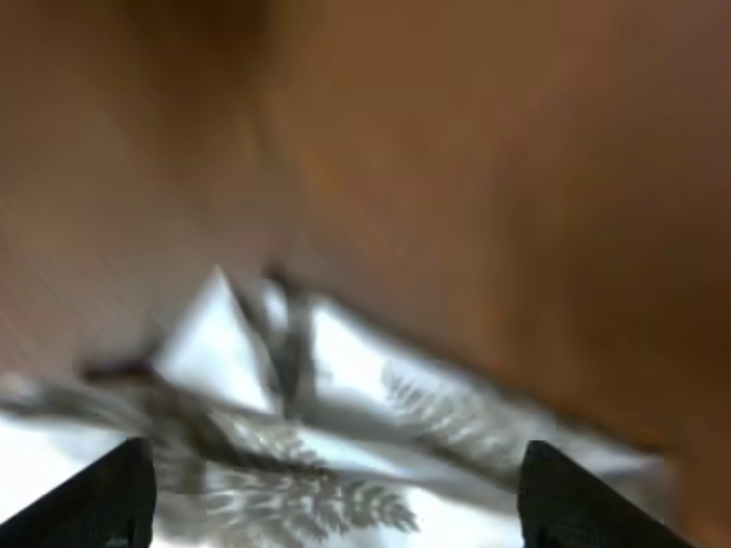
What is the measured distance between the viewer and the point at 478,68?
242 mm

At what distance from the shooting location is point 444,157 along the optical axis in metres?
0.24

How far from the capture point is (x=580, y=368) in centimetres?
22.1

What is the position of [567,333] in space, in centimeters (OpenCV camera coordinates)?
(8.1, 2.4, 22.4)

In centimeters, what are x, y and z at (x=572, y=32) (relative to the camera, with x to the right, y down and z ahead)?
(8.8, -10.3, 23.8)

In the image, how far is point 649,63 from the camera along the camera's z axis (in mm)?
232

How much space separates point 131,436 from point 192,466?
0.03 m

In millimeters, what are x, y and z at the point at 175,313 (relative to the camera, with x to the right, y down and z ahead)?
(-87, 18, 245)

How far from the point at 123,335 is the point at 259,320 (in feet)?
0.22

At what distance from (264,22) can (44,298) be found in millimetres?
170

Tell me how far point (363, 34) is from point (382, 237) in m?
0.10

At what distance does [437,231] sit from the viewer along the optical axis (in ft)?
0.77

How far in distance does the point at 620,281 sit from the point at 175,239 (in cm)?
19.3

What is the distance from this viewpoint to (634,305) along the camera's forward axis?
0.22 meters

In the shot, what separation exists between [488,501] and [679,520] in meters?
0.07

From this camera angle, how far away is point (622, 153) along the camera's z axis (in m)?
0.23

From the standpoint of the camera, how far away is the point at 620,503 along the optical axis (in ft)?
0.25

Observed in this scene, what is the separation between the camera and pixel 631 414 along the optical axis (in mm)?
217
